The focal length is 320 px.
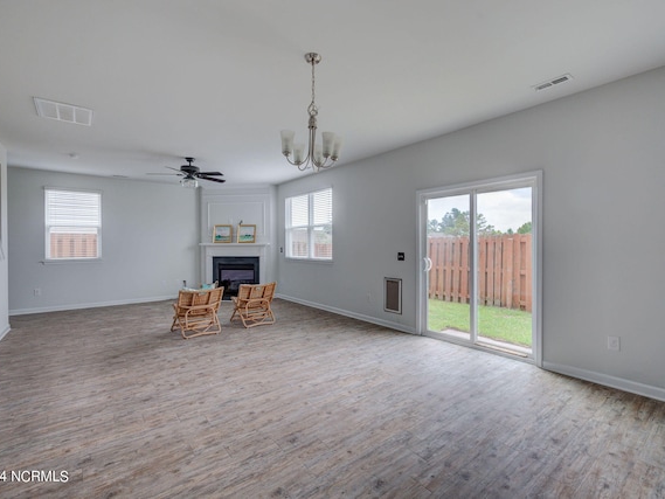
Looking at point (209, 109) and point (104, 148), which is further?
point (104, 148)

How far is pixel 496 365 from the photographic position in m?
3.45

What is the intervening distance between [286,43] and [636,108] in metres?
3.00

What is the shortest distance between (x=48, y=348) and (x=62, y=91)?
310 centimetres

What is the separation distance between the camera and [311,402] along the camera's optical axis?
269 centimetres

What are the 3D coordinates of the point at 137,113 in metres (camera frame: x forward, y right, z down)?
(3.62, -2.16, -1.50)

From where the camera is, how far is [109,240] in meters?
7.00

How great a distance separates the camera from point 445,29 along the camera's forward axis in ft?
7.20

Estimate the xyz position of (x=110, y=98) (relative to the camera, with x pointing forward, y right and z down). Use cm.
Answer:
(323, -219, -149)

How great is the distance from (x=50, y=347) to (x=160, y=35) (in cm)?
410

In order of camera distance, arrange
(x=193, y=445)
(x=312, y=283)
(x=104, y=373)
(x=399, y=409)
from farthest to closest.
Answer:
(x=312, y=283) → (x=104, y=373) → (x=399, y=409) → (x=193, y=445)

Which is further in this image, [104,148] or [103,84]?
[104,148]

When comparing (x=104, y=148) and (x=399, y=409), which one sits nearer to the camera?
(x=399, y=409)

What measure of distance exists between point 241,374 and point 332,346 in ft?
4.13

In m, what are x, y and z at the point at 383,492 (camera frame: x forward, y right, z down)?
(1.70, 0.27, 1.29)

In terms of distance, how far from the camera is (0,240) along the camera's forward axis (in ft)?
14.9

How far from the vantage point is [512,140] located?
3.58 meters

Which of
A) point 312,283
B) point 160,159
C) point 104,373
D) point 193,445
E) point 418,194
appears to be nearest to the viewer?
point 193,445

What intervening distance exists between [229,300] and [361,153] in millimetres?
4681

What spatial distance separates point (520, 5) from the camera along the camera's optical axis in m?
1.96

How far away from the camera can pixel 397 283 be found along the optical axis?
4956mm

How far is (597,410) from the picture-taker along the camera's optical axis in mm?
2501

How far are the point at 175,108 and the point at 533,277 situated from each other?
425 centimetres
